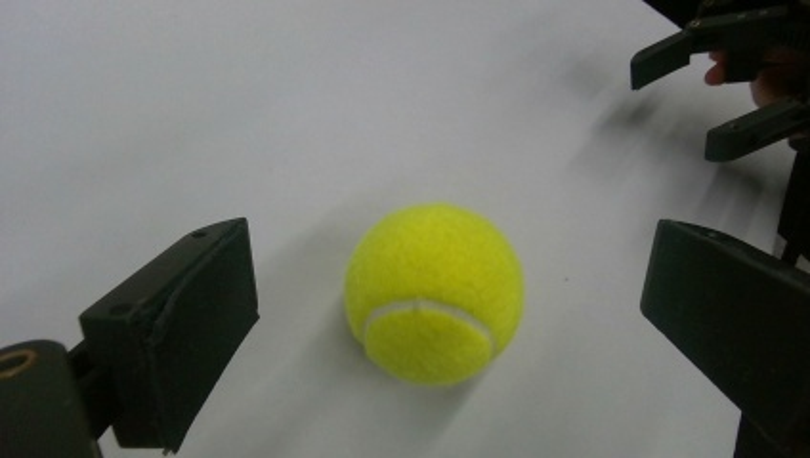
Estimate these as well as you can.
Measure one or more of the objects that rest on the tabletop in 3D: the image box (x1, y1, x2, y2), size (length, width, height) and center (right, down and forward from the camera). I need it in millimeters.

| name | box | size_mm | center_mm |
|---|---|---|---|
| yellow tennis ball | [344, 204, 523, 385] | [58, 51, 67] | [4, 29, 153] |

